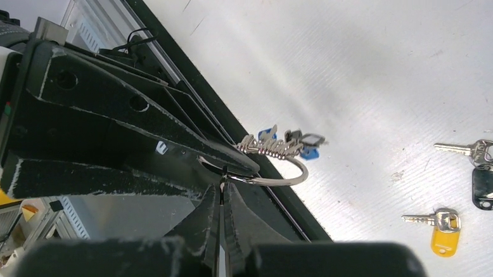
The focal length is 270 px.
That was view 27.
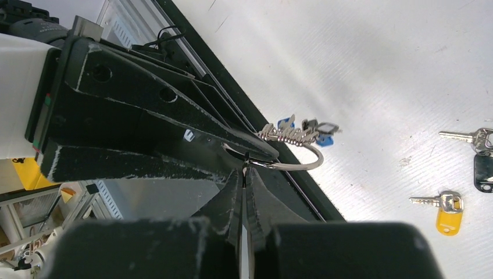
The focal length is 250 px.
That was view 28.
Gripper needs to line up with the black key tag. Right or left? right
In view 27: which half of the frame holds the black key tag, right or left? right
